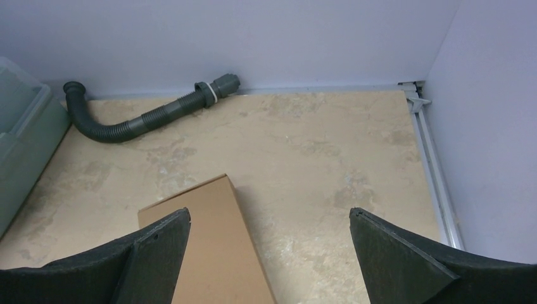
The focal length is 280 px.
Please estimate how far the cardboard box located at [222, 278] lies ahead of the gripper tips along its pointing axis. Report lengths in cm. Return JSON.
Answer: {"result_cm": 7}
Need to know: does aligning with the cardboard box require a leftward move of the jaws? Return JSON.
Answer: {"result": true}
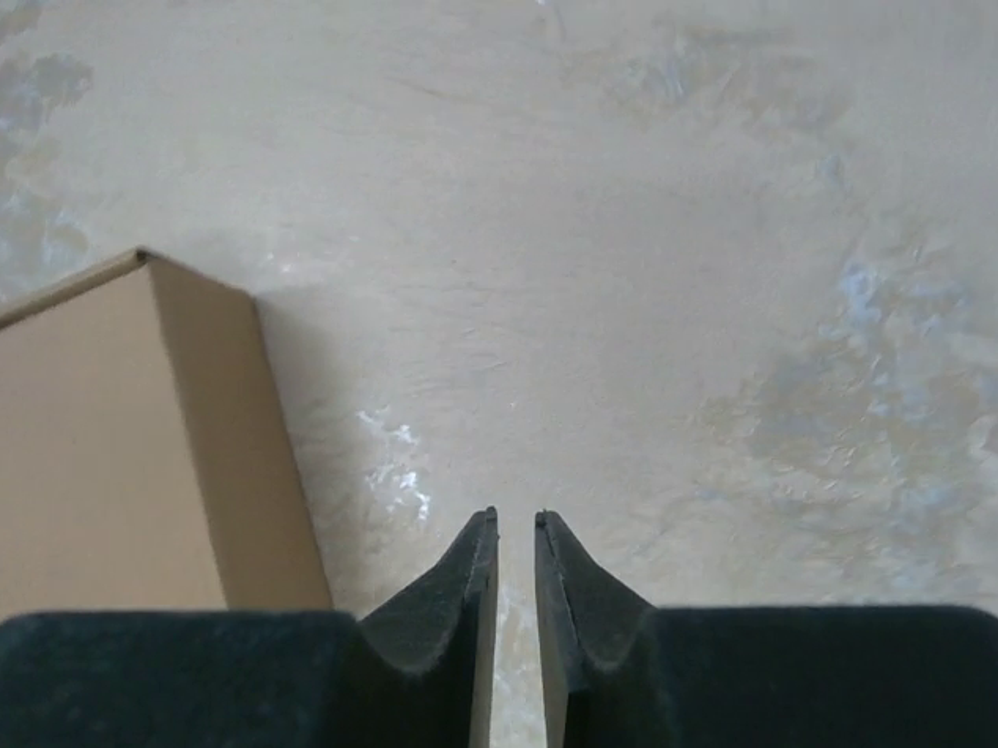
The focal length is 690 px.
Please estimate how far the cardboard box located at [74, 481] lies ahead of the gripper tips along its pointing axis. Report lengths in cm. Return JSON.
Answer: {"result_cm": 5}
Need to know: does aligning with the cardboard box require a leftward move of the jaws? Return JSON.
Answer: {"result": true}
